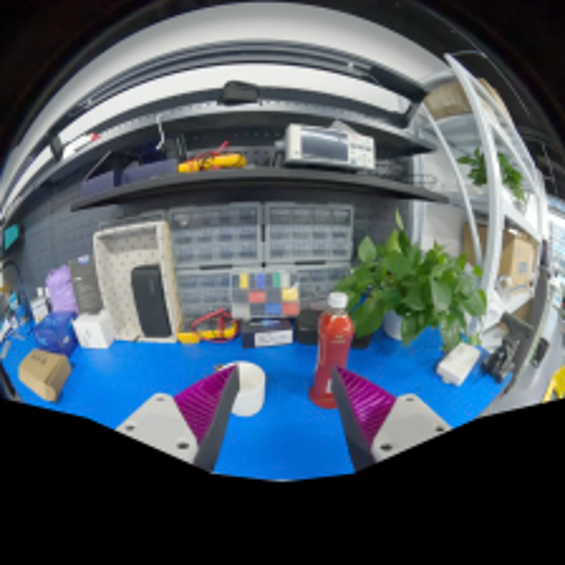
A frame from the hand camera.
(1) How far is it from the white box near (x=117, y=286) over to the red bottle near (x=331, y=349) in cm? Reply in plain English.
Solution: Taking depth into account, the white box near (x=117, y=286) and the red bottle near (x=331, y=349) are 67.9 cm apart.
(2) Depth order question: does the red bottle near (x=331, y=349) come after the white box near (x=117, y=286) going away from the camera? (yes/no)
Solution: no
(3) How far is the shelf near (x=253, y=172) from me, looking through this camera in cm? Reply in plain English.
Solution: The camera's distance to the shelf near (x=253, y=172) comes out to 44.1 cm.
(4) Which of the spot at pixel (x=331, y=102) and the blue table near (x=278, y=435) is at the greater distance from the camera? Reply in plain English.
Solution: As for the spot at pixel (x=331, y=102) and the blue table near (x=278, y=435), the farther away is the spot at pixel (x=331, y=102).
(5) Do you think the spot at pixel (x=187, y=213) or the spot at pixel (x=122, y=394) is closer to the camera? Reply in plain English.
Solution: Checking the spot at pixel (x=187, y=213) against the spot at pixel (x=122, y=394), the one with less depth is the spot at pixel (x=122, y=394).
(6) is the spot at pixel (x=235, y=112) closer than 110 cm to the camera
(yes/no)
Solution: yes
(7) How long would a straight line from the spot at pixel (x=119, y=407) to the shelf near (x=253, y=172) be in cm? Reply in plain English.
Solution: The 3D distance between the spot at pixel (x=119, y=407) and the shelf near (x=253, y=172) comes to 60.4 cm.
